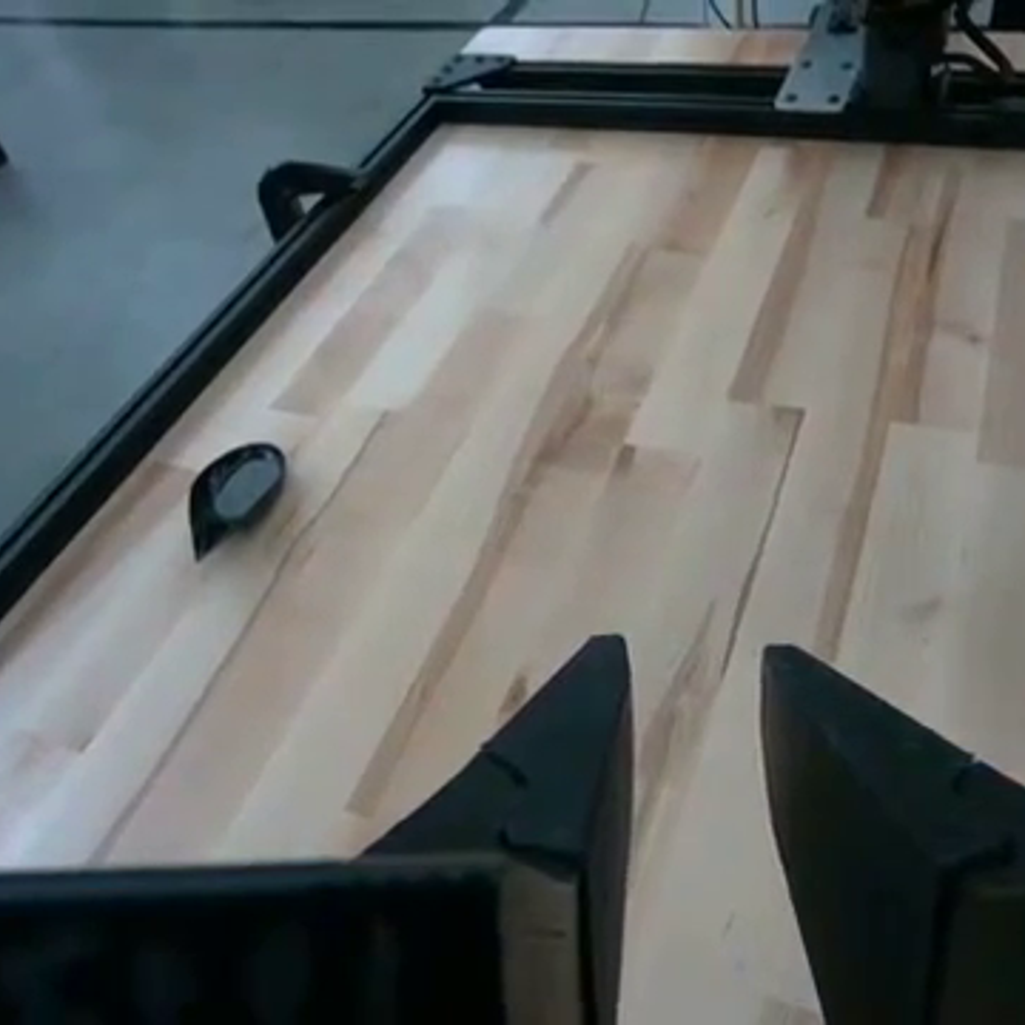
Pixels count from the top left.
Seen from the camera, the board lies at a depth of 0.512 m.
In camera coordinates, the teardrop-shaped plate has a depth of 0.489 m.
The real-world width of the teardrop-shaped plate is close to 0.056 m.
